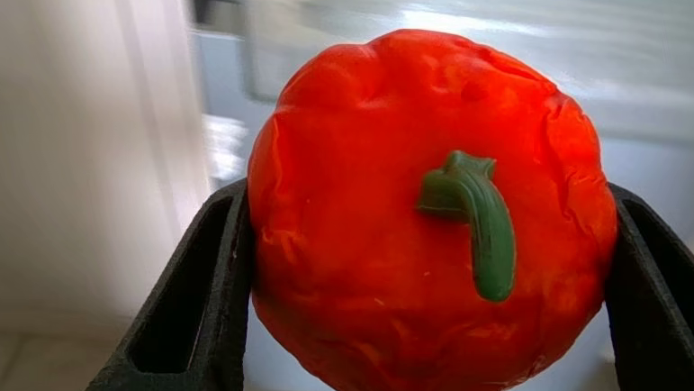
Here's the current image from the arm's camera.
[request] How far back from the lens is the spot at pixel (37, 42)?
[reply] The depth is 70.0cm.
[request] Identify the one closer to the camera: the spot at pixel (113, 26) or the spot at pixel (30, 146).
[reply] The spot at pixel (113, 26) is nearer the lens.
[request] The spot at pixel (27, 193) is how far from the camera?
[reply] Looks like 89.3cm.
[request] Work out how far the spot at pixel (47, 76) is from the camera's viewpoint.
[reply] It's roughly 73.4cm from the lens.
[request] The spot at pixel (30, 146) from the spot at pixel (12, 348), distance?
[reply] Around 55.1cm, point to point.
